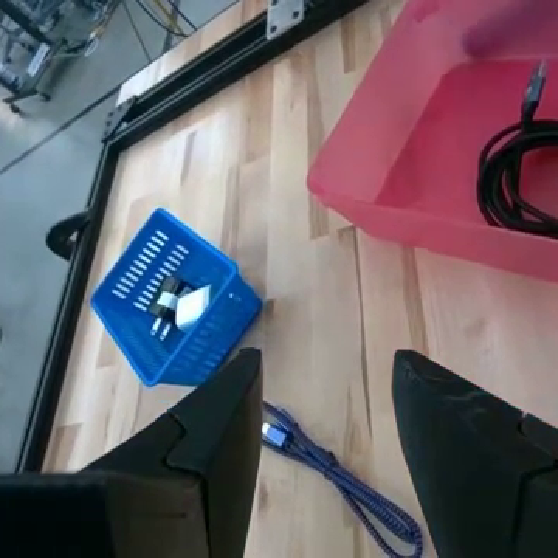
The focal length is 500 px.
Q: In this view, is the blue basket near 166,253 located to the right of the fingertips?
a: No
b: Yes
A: a
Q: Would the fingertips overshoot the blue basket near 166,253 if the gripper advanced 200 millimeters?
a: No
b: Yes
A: a
